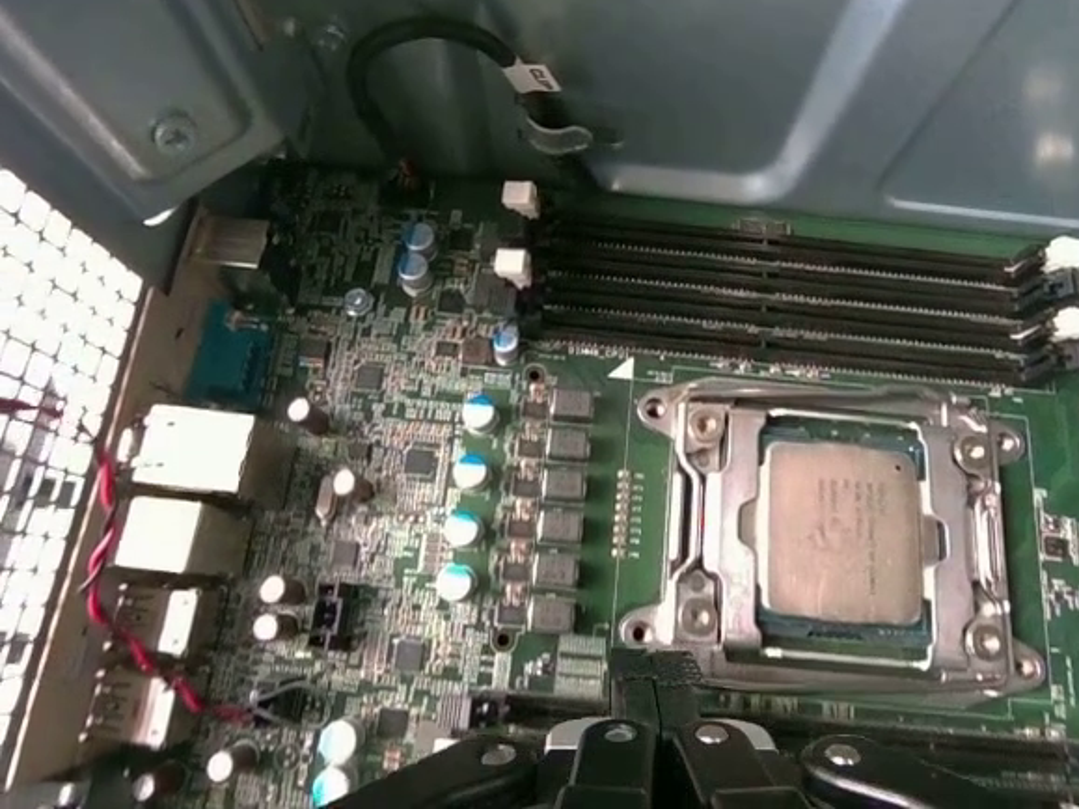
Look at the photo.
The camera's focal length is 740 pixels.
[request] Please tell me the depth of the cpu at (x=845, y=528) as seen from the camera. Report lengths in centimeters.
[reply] Close to 17.9 centimeters.
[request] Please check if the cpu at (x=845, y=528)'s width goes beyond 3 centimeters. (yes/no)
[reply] yes
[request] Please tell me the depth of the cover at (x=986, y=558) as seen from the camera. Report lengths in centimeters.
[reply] Around 17.9 centimeters.
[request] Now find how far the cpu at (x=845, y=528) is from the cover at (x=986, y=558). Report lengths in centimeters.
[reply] My estimate is 3.6 centimeters.
